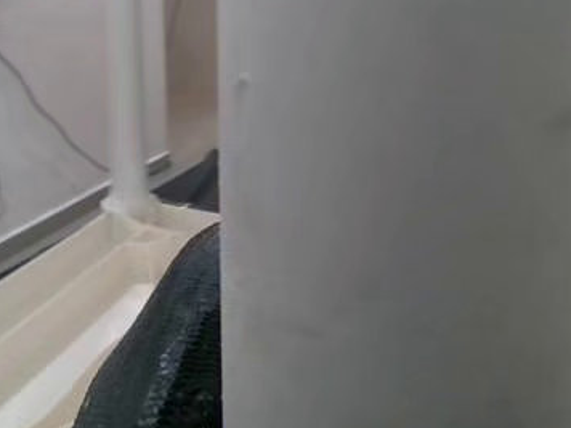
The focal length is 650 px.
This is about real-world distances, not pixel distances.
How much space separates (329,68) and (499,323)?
0.027m

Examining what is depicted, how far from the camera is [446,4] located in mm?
50

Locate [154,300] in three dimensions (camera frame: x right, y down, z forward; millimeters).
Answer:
(-15, 10, 76)

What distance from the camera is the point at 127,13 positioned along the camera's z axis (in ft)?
1.970

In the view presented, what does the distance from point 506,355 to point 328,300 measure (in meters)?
0.017

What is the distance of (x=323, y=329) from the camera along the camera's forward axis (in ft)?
0.199

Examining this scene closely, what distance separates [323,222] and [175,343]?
21mm

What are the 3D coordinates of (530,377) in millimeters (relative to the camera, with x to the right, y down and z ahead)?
(23, 15, 61)

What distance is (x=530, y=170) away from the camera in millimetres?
54

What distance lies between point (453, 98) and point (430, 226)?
0.011 m

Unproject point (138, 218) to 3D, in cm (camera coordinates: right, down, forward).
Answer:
(-15.0, 0.4, 67.3)

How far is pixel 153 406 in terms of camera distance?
0.063 m

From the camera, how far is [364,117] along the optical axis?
0.055 m

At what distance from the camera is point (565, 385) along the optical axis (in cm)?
6.3

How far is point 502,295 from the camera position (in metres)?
0.058

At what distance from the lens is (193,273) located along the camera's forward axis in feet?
0.253
